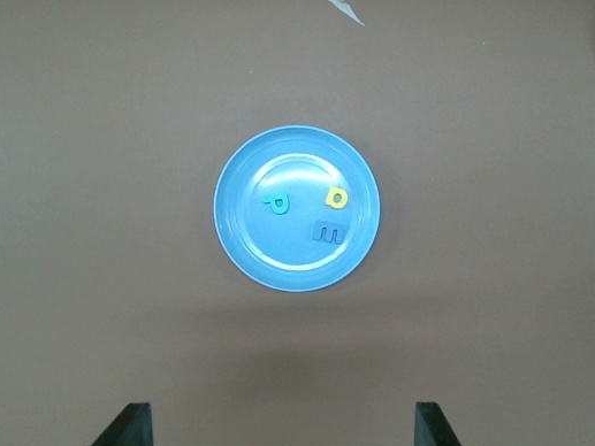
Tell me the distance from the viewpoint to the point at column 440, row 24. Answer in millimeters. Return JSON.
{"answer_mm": 545}

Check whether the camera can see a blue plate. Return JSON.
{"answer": true}

